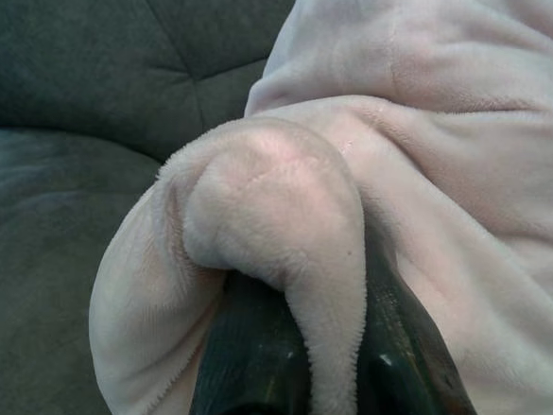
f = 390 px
Tell me how far into the scene the point at (x=326, y=176) sits, measured from the camera. I need it in mm. Answer in a sentence.
=> From the lens, the point at (x=326, y=176) is about 61 mm away.
Give me the range from the camera to the point at (x=491, y=348). I need it in mm. Answer in a sentence.
=> The depth at the point at (x=491, y=348) is 91 mm.
Where along the depth axis is the point at (x=331, y=193), counting from the camera in mm? Answer in a sentence.
=> Seen from the camera, the point at (x=331, y=193) lies at a depth of 60 mm.
The point at (x=139, y=106) vs the point at (x=418, y=24), which is nearer the lens? Answer in a sentence.
=> In the comparison between the point at (x=139, y=106) and the point at (x=418, y=24), the closer to the camera is the point at (x=418, y=24).
Tell which is farther away: the point at (x=551, y=251) or the point at (x=60, y=304). Answer in a sentence.
=> Between the point at (x=551, y=251) and the point at (x=60, y=304), the one lying at greater depth is the point at (x=60, y=304).
How far is the point at (x=331, y=193) away from the point at (x=491, y=348) in mm? Answer in a sentence.
=> Measured in 3D, the distance from the point at (x=331, y=193) to the point at (x=491, y=348) is 65 mm.
Determine the distance from the point at (x=139, y=106) to the point at (x=60, y=304). I need it in mm. Answer in a sentence.
=> Between the point at (x=139, y=106) and the point at (x=60, y=304), the distance is 298 mm.
